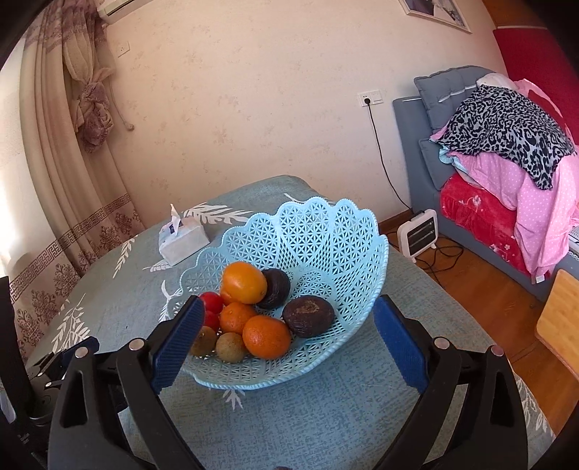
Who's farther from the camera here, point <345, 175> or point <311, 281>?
point <345, 175>

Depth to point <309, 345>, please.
approximately 6.4 inches

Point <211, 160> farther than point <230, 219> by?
approximately 25.0 inches

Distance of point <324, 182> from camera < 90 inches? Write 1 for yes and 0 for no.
1

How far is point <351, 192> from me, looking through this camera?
approximately 53.1 inches

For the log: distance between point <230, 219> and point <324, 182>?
approximately 36.6 inches

